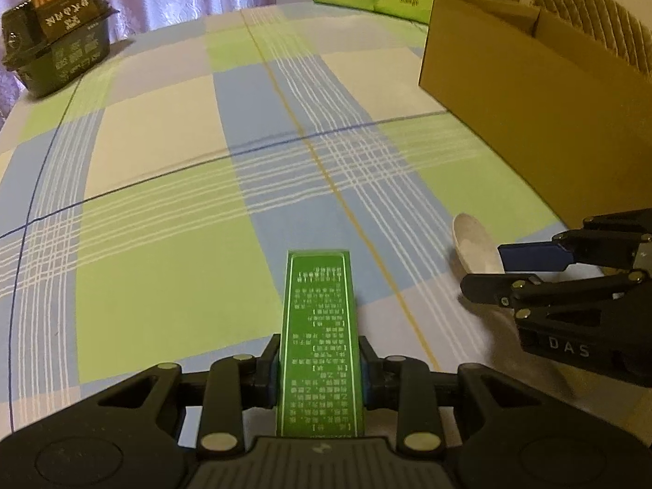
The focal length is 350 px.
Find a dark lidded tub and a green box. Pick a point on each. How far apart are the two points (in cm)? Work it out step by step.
Dark lidded tub: pixel (56, 55), depth ≈ 33.2 cm
Green box: pixel (319, 329), depth ≈ 12.9 cm
Gap across the image ≈ 51.3 cm
Depth gap = 33.2 − 12.9 = 20.3 cm
Total distance = √(gap across the image² + depth gap²) = √(51.3² + 20.3²) = 55.2 cm
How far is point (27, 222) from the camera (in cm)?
24.3
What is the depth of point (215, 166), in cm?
28.0
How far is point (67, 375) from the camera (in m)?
0.174
